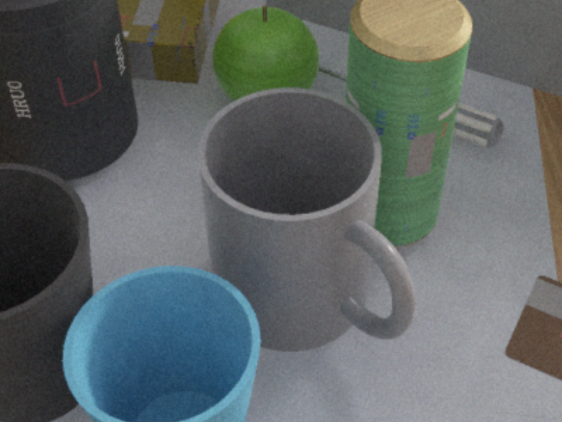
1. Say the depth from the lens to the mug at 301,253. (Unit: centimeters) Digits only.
38.1
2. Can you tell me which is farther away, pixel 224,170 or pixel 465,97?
pixel 465,97
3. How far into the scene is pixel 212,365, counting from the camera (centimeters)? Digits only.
40.3
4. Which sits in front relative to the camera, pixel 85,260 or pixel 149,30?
pixel 85,260
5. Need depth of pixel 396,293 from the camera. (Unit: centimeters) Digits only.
37.5
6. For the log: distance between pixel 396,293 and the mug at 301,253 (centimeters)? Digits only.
4.3
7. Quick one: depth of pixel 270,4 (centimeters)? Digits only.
60.2
